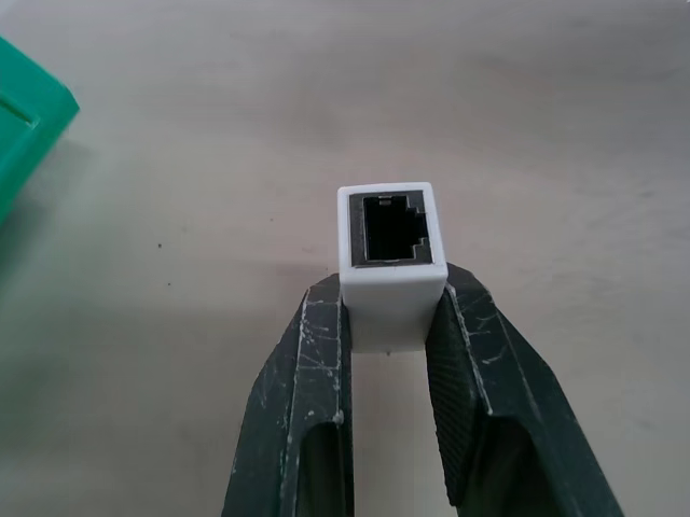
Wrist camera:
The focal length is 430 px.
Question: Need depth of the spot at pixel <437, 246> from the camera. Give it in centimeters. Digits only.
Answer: 7.8

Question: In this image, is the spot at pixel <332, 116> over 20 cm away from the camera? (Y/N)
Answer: N

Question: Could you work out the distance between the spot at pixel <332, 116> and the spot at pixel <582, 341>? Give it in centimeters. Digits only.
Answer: 11.0

